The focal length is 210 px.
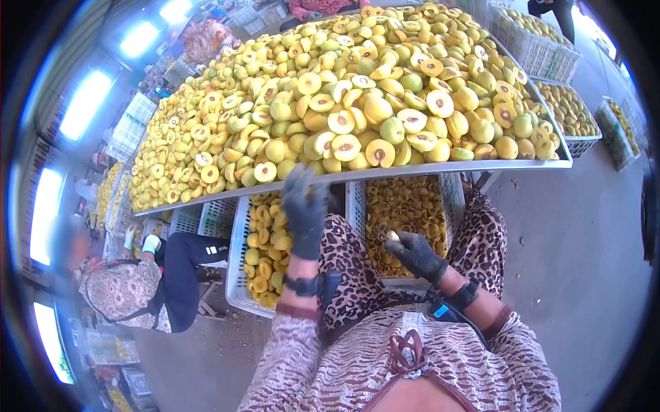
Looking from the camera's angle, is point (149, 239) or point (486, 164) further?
point (149, 239)

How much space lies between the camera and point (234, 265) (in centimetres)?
73.4

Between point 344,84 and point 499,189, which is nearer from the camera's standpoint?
point 344,84

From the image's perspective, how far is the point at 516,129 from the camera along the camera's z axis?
345 mm

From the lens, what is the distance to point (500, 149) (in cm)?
37.5

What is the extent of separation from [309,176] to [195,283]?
2.525 feet

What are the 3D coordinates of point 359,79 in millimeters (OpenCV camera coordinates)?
(57, -345, 466)

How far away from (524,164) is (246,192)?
76.6cm

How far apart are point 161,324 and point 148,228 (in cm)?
91.5

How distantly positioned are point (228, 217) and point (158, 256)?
1.548 ft

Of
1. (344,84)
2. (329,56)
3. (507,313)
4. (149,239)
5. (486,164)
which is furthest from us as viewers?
(149,239)

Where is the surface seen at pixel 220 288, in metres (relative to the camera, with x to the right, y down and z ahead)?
(-0.665, 0.434, 1.018)

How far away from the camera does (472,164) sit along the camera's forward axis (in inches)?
15.22

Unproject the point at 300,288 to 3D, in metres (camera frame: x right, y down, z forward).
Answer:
(-0.063, 0.130, 0.343)

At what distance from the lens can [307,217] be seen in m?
0.354

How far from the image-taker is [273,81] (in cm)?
63.6

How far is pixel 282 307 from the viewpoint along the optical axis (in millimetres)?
341

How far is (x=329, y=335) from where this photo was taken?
0.399 m

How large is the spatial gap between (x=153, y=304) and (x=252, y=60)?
1.089 metres

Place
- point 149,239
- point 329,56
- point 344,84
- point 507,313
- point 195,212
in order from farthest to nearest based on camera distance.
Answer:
point 195,212 > point 149,239 > point 329,56 > point 344,84 > point 507,313

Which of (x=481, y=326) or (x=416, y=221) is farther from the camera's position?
(x=416, y=221)

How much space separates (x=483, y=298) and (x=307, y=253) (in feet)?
1.073

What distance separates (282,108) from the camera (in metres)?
0.518
